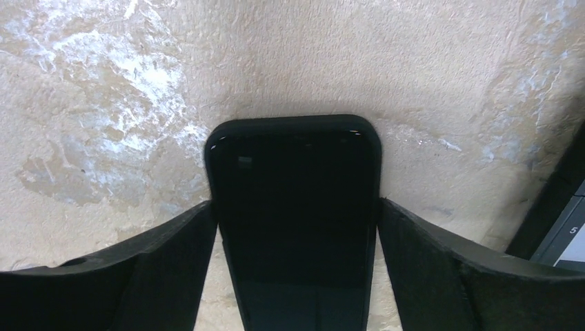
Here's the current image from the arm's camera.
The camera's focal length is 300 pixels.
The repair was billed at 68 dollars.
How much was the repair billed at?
The repair was billed at 68 dollars.
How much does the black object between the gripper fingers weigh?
I can't tell its weight from the photo.
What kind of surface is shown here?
A worn, blotchy beige surface
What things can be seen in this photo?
Two gripper fingers, a tapered black object, a black-edged grey object
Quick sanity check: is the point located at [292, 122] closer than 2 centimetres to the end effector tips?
no
